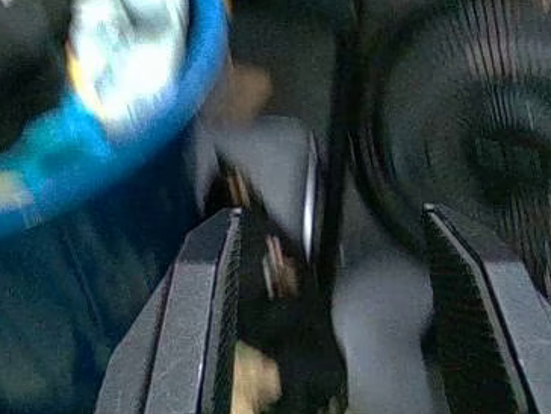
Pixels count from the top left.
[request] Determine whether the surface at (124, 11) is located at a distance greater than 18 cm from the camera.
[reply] Yes.
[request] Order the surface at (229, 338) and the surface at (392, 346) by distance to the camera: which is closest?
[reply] The surface at (229, 338).
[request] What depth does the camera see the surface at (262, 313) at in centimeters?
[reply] Around 45 cm.
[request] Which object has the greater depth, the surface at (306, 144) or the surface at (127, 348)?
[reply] The surface at (306, 144).
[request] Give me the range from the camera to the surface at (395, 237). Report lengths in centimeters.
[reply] Around 67 cm.
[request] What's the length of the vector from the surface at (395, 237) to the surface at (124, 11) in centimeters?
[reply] Around 40 cm.
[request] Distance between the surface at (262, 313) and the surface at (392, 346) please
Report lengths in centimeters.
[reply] Around 48 cm.
